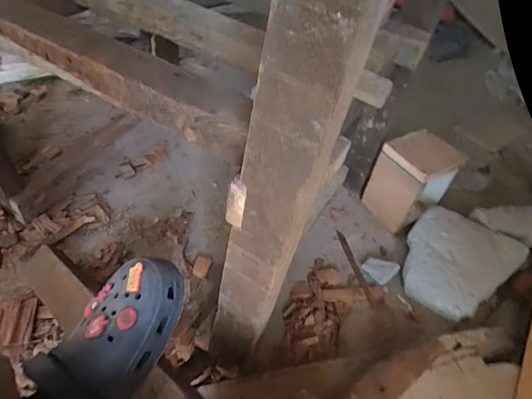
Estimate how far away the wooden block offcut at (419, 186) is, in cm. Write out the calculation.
Edge pixels: (439, 137), (382, 224)
Real span ≈ 21.1 cm
Span in the image = √((439 - 382)² + (224 - 137)²) = 104 px
Focal length ≈ 390 px
Depth = focal length × real span / span in the image = 390 × 21.1 / 104 = 79.1 cm
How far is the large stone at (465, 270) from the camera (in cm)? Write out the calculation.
Edge pixels: (409, 230), (510, 276)
Real span ≈ 20.6 cm
Span in the image = √((510 - 409)² + (276 - 230)²) = 111 px
Depth = focal length × real span / span in the image = 390 × 20.6 / 111 = 72.4 cm
